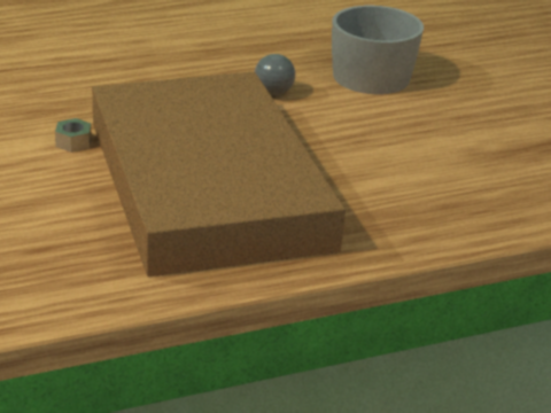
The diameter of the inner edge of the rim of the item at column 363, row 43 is 9 cm.
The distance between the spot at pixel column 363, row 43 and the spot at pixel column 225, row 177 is 28 cm.
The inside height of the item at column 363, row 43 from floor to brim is 6 cm.
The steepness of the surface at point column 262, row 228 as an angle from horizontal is 90 degrees.
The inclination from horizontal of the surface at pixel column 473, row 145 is 0 degrees.
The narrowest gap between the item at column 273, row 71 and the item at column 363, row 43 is 5 cm.
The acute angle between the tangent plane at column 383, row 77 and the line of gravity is 7 degrees.
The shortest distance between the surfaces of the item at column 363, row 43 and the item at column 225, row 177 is 11 cm.
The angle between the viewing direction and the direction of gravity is 57 degrees.
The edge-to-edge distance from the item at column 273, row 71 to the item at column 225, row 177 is 2 cm.
